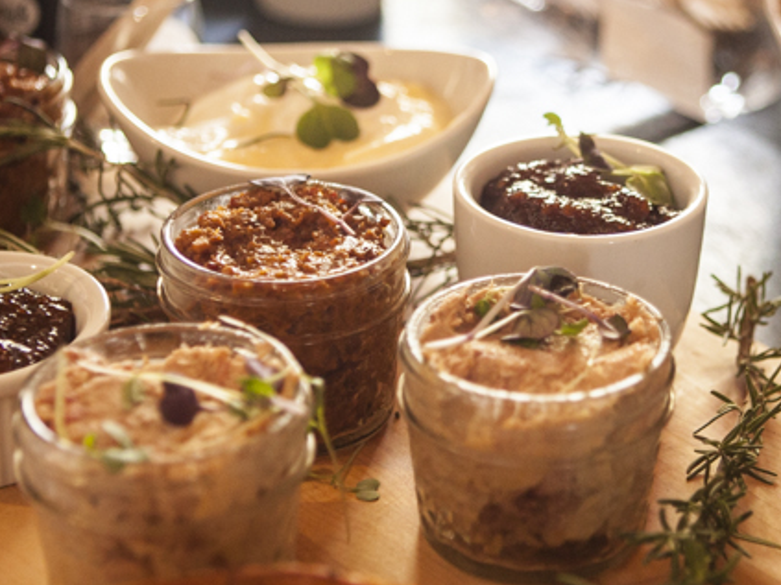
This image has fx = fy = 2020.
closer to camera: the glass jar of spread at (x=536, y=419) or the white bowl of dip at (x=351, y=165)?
The glass jar of spread, it seems.

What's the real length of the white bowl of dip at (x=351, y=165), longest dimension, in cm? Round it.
13 cm.

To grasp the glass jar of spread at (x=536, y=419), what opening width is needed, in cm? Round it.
Maybe 8 cm.

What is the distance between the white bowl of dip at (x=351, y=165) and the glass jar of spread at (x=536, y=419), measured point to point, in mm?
Straight line: 177 mm.

